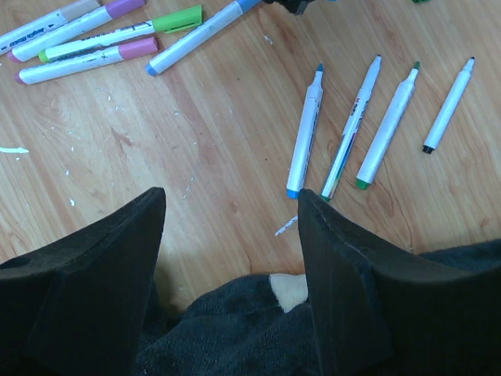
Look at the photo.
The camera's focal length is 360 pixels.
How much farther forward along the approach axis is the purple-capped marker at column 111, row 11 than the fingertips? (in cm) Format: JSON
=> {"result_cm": 19.4}
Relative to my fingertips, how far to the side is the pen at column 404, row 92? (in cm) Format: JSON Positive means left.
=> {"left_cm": -13.3}
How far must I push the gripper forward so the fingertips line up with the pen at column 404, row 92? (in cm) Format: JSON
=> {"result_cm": 14.1}
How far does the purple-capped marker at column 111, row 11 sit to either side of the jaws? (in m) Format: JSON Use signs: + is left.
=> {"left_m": 0.103}
